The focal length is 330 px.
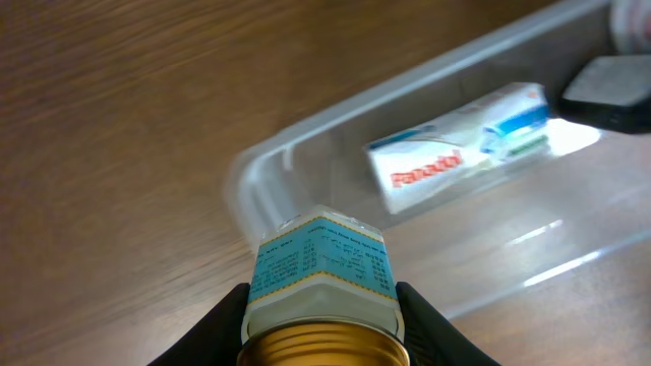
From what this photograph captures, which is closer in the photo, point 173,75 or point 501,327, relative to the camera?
point 173,75

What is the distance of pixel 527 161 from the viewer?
10.58 inches

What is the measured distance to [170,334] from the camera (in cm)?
29.2

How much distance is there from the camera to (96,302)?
0.276 metres

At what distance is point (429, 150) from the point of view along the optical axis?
0.220 m

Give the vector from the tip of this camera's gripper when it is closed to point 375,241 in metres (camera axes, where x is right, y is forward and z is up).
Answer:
(0.016, 0.004, 0.016)

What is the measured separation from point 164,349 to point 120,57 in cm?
24.7

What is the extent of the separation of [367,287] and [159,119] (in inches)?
8.51

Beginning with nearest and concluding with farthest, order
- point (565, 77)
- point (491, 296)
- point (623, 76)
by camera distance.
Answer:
1. point (623, 76)
2. point (565, 77)
3. point (491, 296)

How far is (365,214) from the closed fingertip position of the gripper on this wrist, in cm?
17.9

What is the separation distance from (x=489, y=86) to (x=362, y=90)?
0.319 ft

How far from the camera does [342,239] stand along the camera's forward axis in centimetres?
9.2

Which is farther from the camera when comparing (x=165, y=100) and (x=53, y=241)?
(x=53, y=241)

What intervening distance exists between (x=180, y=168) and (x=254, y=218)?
0.068 metres

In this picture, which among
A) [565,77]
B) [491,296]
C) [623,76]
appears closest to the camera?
[623,76]

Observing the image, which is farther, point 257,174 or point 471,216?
point 471,216

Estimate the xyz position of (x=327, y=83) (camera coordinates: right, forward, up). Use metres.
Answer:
(0.000, 0.239, 0.072)

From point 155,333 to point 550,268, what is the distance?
0.365m

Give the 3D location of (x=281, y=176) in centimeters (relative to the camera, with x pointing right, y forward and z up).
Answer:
(-3.5, 25.6, 0.6)

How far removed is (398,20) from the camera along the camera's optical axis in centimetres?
23.0

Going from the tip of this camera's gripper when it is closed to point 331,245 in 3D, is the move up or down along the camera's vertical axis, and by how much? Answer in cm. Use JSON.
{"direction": "up", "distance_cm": 1.7}

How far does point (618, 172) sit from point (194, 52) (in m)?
0.354

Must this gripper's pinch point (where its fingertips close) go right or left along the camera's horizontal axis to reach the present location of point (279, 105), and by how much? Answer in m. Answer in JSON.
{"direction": "left", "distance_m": 0.034}

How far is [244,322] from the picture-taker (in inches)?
3.13

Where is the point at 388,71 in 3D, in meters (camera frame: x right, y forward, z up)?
(0.044, 0.239, 0.081)

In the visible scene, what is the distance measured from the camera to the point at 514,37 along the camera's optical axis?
0.238 metres

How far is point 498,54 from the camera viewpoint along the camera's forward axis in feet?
0.791
